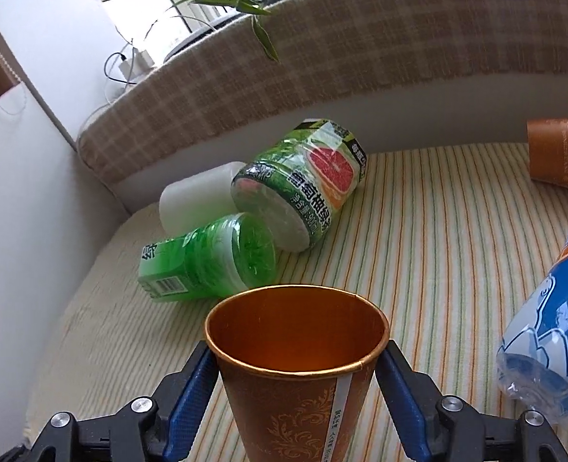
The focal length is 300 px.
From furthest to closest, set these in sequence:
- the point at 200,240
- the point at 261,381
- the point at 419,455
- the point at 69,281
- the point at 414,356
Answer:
the point at 69,281
the point at 200,240
the point at 414,356
the point at 261,381
the point at 419,455

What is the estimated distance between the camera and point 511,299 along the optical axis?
14.5cm

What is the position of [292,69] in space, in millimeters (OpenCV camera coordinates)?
(7, -185, 308)

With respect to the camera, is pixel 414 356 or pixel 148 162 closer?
pixel 414 356

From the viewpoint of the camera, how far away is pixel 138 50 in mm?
539

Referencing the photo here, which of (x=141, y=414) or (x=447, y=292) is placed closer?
(x=141, y=414)

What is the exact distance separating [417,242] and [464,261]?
0.131 ft

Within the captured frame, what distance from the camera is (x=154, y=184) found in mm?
509

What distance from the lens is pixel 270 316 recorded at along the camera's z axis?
0.451 feet

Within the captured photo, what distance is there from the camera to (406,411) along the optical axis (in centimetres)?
7.1

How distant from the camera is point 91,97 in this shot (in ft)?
1.66

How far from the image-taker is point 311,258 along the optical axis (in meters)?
0.24

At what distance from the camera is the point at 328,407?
0.08m

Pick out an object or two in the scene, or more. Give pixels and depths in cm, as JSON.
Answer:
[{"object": "orange cup", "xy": [298, 382], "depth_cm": 7.7}, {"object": "striped cloth", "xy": [449, 285], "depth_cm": 17.4}]

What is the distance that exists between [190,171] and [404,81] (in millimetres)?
342

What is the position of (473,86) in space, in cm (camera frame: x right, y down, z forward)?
(20.1, -16.5, 25.1)

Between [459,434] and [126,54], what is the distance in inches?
30.95

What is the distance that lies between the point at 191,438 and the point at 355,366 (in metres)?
0.06
